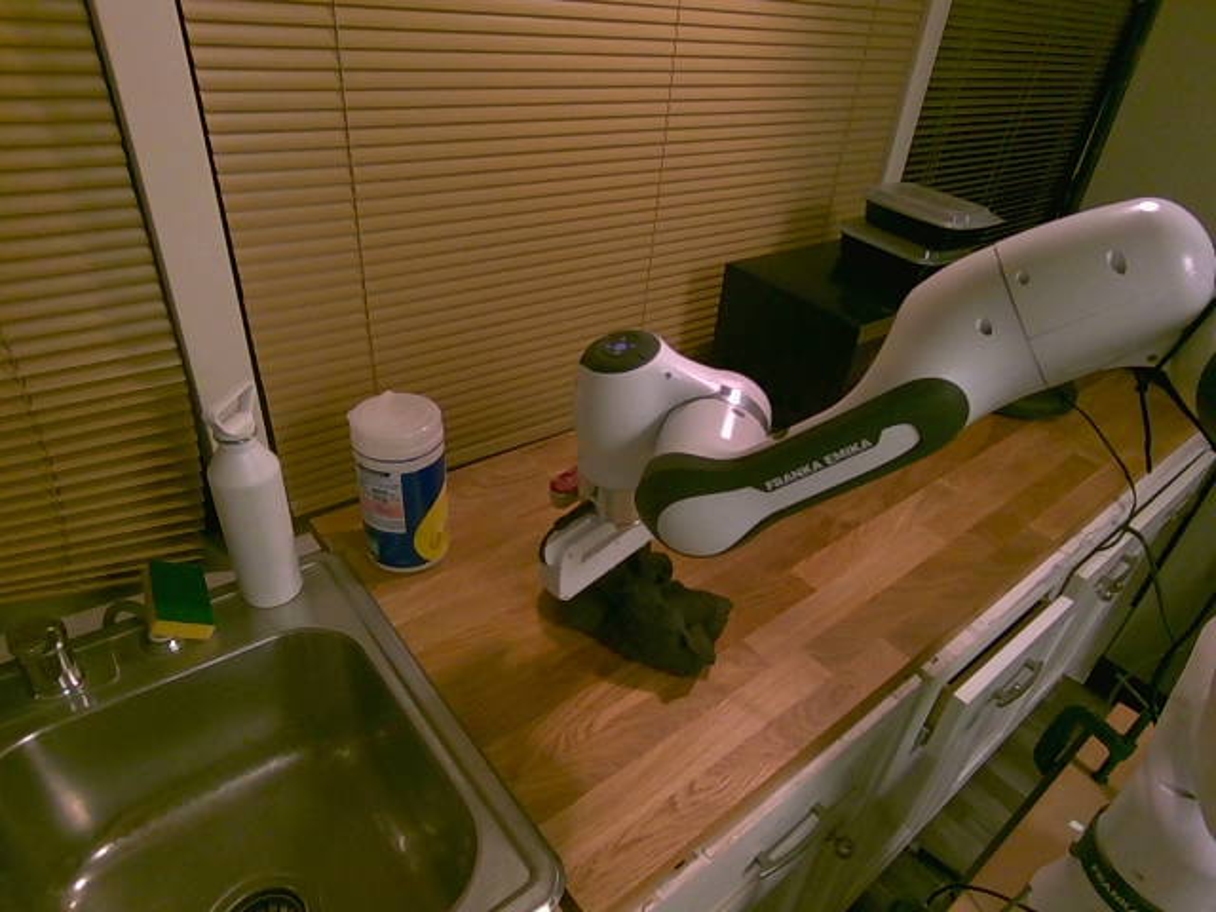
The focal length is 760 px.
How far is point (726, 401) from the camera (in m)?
0.64
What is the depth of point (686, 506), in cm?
58.0
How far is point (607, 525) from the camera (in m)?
0.74
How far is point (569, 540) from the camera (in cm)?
72.2
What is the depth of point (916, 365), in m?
0.52
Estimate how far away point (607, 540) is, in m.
0.76
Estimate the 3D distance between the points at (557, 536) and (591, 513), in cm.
4.5
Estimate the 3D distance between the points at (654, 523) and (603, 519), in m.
0.14
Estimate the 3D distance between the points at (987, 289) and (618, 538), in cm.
40.7
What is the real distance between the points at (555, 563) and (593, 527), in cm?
5.0
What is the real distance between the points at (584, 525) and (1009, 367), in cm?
39.0
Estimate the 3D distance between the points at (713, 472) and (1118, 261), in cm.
29.0
